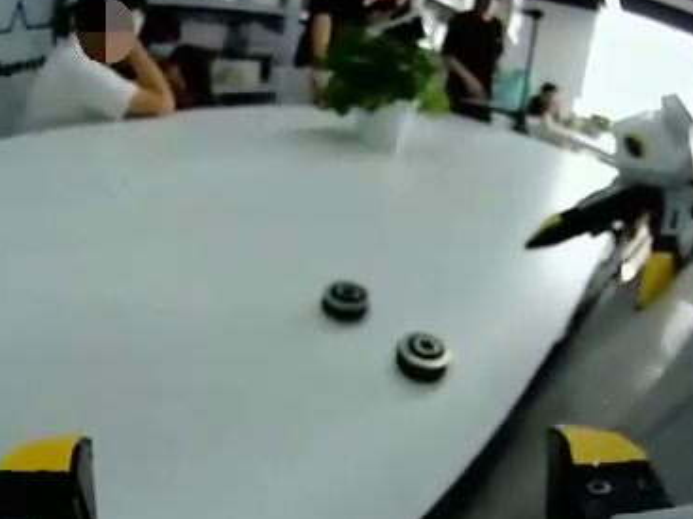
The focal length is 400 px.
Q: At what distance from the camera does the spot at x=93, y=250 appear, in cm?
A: It's roughly 37.6 cm from the lens.
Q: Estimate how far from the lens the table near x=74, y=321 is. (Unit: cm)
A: 27.8 cm or so.
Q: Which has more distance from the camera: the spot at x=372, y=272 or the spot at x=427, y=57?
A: The spot at x=427, y=57 is deeper.
